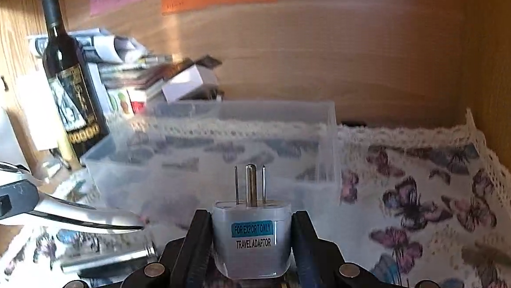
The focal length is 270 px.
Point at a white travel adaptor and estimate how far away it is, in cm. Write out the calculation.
Location: (250, 230)
Edges: (212, 222), (290, 220)
Size in the image = √((290 - 212)² + (222 - 220)²) = 78 px
Physical size ≈ 3.0 cm
Distance from the camera = focal length × physical size / size in the image = 270 × 3.0 / 78 = 10.4 cm
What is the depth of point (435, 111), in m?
0.388
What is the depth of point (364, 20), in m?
0.353
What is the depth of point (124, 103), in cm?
40.2
